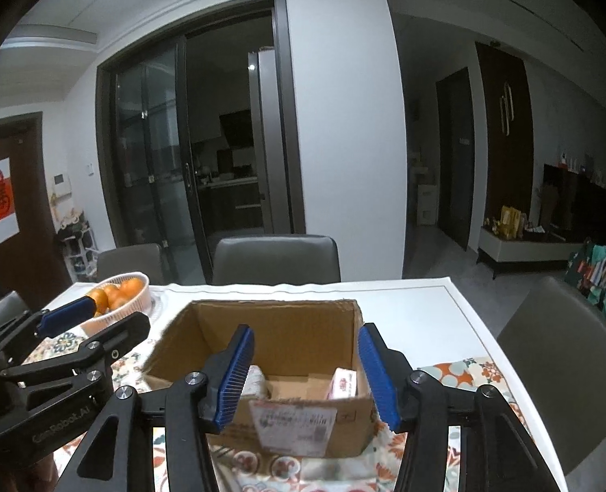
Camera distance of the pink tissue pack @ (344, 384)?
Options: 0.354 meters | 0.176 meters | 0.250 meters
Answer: 0.250 meters
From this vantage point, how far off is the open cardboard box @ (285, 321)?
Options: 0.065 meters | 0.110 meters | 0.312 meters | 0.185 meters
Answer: 0.312 meters
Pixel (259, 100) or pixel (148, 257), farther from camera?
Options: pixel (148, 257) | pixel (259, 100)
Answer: pixel (259, 100)
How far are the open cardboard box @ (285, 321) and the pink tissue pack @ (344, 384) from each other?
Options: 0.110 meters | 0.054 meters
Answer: 0.110 meters
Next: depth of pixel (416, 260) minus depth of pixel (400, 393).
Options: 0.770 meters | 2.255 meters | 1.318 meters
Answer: 2.255 meters
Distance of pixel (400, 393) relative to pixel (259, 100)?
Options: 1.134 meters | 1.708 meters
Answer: 1.708 meters
